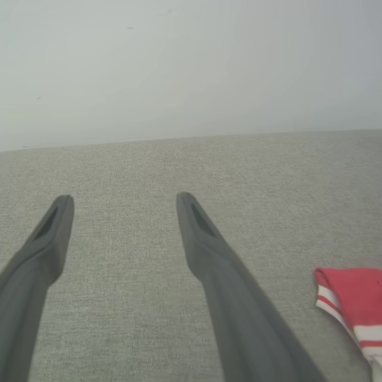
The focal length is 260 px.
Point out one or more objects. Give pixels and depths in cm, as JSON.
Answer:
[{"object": "pale wall", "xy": [140, 69], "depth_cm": 51.3}]

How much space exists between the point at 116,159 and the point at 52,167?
3.65 inches

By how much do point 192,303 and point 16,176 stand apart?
0.284 metres

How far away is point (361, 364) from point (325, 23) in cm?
58.0

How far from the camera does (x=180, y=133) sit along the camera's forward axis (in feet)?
1.990

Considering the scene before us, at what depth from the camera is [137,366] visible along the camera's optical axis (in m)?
0.156

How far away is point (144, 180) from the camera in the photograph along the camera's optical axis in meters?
0.312

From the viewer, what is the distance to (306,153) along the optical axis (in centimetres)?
39.0

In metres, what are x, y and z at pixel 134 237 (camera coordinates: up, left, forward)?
(-0.043, 0.052, 0.234)

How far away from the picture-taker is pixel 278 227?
0.258 metres

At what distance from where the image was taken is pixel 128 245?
22.7 cm

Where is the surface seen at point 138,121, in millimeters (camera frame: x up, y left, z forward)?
(158, 117, 574)

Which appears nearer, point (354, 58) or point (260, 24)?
point (260, 24)

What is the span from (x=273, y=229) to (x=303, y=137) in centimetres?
24.9

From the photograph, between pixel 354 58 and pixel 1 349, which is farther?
pixel 354 58

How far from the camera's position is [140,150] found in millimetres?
393

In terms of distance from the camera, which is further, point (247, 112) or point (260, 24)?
point (247, 112)

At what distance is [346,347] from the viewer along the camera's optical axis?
18.2 centimetres
